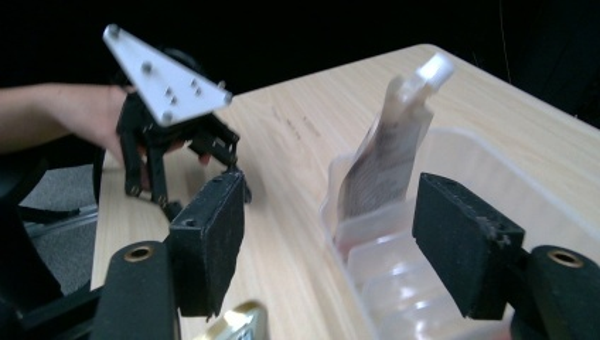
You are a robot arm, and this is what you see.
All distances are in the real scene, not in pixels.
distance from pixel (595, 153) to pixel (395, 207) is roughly 29 centimetres
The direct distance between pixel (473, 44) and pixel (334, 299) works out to 139 centimetres.
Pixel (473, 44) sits 128 centimetres from the camera.
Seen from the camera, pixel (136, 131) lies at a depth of 25 centimetres.
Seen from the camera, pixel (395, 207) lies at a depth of 25 centimetres.
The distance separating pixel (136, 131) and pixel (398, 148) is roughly 21 centimetres.
